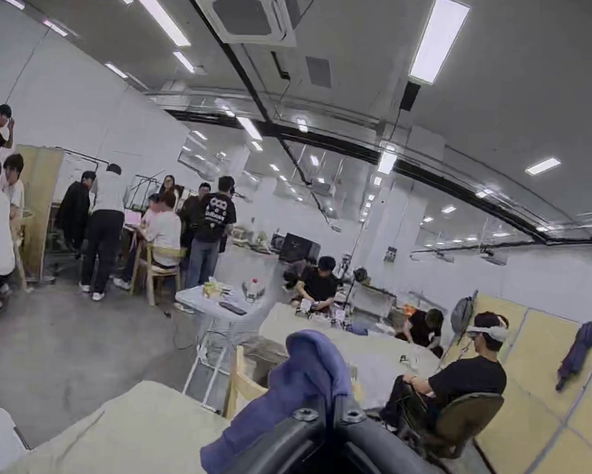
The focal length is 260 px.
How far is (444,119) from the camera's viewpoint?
534.4cm

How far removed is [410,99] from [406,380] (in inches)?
237.40

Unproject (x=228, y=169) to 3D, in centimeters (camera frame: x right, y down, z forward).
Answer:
(-193.4, -193.7, 723.7)

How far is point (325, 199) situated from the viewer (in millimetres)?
7447

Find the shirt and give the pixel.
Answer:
(302,372)

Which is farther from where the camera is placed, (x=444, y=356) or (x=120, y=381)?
(x=444, y=356)

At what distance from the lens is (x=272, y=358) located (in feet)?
5.529

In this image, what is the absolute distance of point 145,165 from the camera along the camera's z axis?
4.917 metres

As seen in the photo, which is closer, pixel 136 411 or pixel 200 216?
pixel 136 411

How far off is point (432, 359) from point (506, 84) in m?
4.886

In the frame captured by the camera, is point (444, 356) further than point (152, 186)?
No

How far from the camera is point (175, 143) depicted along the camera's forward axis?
579.5 centimetres

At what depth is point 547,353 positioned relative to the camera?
1193 millimetres

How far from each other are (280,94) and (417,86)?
3861mm

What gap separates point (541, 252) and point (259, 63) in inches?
364.48

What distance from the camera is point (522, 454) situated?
857mm

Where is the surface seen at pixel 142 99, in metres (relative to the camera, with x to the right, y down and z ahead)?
(-3.208, -2.926, 4.459)

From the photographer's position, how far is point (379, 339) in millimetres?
2536
